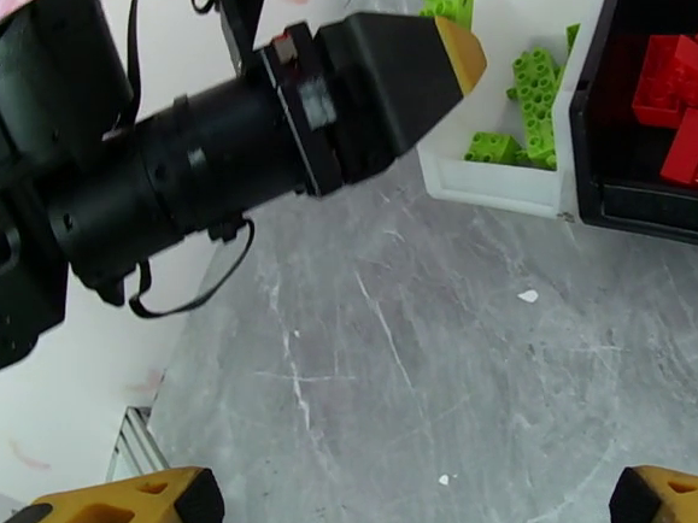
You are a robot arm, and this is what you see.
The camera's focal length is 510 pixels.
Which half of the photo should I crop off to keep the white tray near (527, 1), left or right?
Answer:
Left
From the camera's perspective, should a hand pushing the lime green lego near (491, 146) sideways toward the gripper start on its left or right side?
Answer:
Right
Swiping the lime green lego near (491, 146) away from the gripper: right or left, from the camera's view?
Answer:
Right
